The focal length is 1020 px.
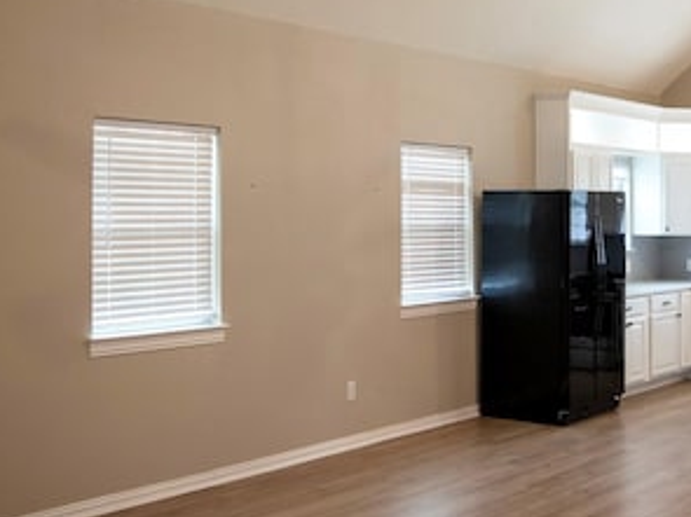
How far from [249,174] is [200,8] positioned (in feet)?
3.22

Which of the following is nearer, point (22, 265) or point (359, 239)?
point (22, 265)

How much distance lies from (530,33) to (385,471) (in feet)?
11.5

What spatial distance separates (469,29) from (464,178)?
1119 mm

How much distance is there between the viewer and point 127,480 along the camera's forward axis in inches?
217

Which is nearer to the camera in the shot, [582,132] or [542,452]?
[542,452]

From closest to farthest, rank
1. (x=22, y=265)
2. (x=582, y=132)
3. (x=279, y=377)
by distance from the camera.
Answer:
(x=22, y=265), (x=279, y=377), (x=582, y=132)

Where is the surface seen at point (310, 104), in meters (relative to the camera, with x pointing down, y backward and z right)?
(-0.96, -6.31, -0.21)

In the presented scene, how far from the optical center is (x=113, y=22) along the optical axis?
533cm

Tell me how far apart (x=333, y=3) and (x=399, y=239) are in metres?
1.68

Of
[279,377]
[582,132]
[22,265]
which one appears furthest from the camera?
[582,132]

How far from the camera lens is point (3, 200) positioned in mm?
4975

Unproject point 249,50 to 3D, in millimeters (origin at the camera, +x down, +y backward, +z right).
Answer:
(-1215, -5942, -554)

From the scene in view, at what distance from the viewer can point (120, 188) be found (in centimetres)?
549

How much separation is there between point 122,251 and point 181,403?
890mm

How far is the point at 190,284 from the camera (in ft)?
19.2

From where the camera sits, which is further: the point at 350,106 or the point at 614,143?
the point at 614,143

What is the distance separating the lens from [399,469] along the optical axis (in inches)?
241

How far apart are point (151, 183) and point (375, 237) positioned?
1706 millimetres

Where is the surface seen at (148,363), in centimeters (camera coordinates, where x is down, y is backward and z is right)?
(54, -558, -102)

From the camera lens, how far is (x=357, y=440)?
6682 millimetres

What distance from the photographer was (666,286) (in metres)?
8.64

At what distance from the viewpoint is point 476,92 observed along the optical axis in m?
7.49
